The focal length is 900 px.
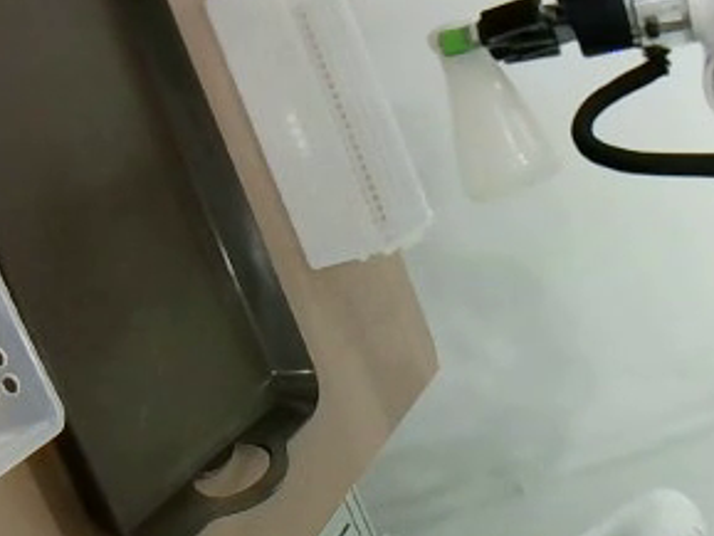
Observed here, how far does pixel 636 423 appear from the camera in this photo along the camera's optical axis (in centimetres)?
181.6

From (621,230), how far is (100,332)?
4.548ft

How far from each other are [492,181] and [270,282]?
0.756ft

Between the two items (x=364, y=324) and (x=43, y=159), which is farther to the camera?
(x=364, y=324)

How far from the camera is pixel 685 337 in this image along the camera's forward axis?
1730 mm

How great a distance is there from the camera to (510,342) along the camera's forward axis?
183.0cm

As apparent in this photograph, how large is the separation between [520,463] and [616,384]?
281mm

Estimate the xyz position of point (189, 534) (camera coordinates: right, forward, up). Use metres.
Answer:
(-0.091, 0.457, -0.141)

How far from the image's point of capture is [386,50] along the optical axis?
65.25 inches

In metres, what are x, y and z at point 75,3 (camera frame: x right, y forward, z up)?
(-0.193, 0.582, 0.185)

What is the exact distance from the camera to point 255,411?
24.35 inches

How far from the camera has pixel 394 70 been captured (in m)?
1.666

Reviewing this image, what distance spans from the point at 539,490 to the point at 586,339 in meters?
0.371

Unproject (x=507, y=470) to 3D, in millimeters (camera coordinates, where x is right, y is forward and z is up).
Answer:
(331, 1909, -441)

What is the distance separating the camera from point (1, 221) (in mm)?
444

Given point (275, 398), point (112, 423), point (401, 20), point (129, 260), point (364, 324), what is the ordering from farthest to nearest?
point (401, 20) > point (364, 324) > point (275, 398) > point (129, 260) > point (112, 423)

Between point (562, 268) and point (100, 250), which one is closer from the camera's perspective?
point (100, 250)

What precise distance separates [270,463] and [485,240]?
1237 millimetres

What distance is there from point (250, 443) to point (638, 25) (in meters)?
0.491

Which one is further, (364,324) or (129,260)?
(364,324)

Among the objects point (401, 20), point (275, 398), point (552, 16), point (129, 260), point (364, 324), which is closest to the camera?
point (129, 260)

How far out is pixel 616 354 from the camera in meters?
1.781

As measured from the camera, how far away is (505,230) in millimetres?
1763
